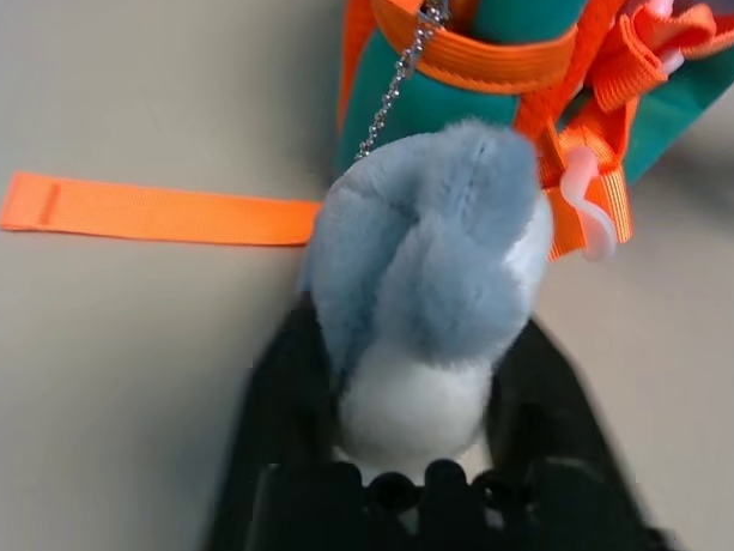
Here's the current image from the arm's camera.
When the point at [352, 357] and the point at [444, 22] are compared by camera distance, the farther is the point at [444, 22].
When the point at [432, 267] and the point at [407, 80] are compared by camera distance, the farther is the point at [407, 80].
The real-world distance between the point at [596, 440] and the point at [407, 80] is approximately 10.2 centimeters.
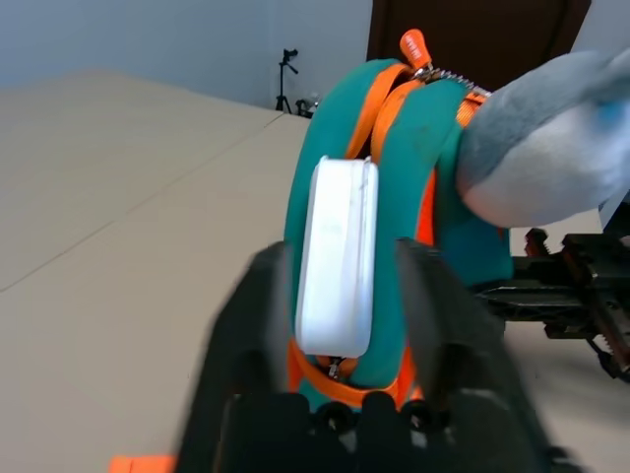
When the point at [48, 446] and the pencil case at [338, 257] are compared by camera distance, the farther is the point at [48, 446].
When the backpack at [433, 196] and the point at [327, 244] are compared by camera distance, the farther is the backpack at [433, 196].
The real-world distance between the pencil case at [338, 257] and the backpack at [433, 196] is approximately 7.7 centimeters.
